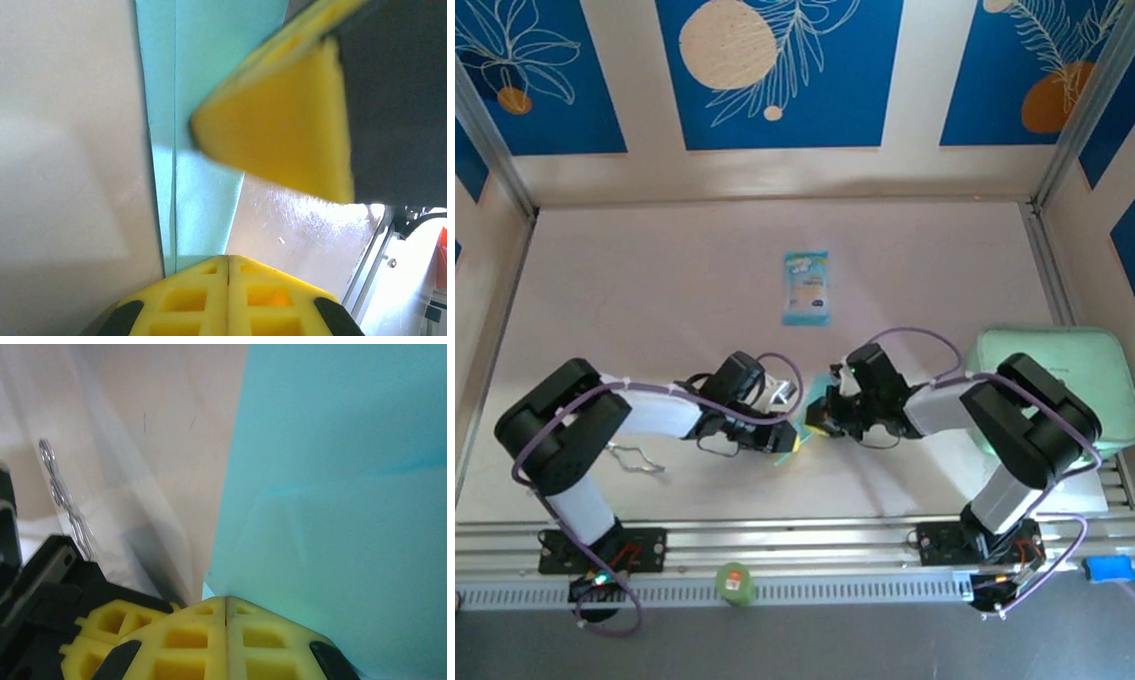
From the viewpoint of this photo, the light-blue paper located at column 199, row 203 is 8.3 cm away.
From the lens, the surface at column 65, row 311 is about 6.0 cm away.
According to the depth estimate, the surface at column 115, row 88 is 6.1 cm from the camera.
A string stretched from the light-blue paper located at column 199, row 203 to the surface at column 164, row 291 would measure 2.6 cm.
